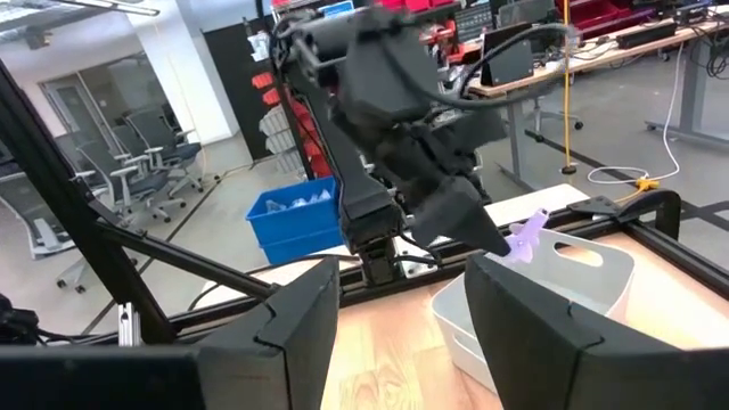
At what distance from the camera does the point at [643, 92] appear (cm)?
351.3
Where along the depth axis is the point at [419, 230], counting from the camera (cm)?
26.7
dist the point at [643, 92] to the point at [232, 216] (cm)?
406.9
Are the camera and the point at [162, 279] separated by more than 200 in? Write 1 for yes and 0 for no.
0
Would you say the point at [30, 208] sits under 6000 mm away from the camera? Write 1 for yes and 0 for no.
1
